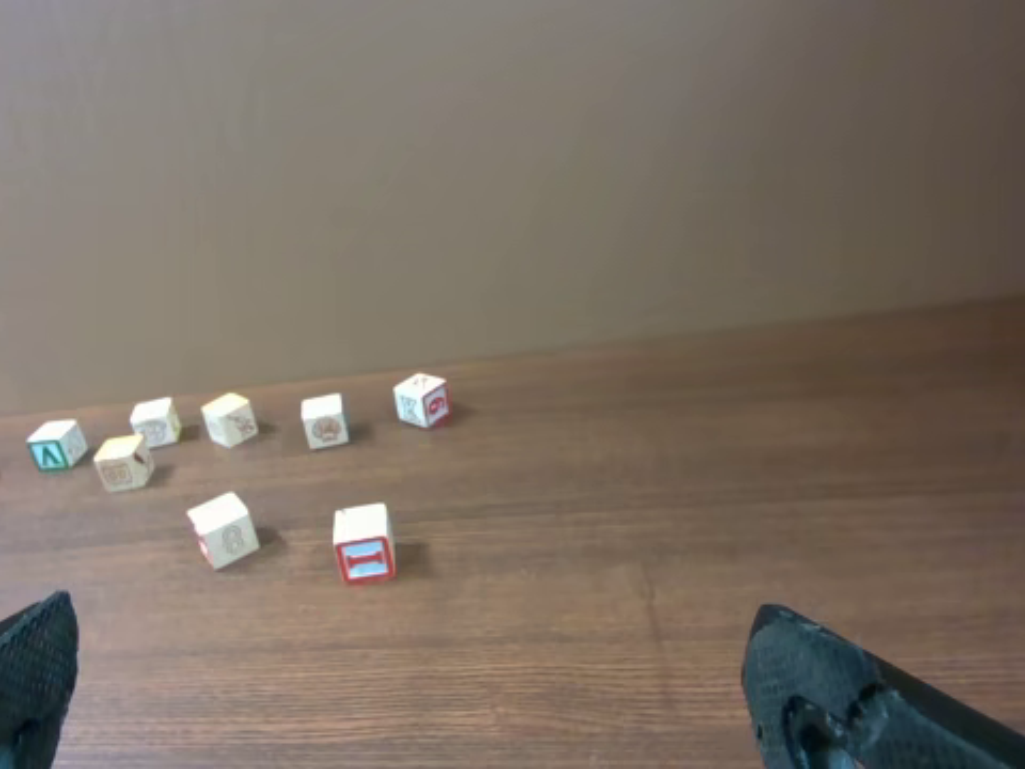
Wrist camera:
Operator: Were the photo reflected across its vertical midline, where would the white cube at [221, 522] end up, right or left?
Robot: right
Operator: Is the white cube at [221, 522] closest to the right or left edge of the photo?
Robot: left
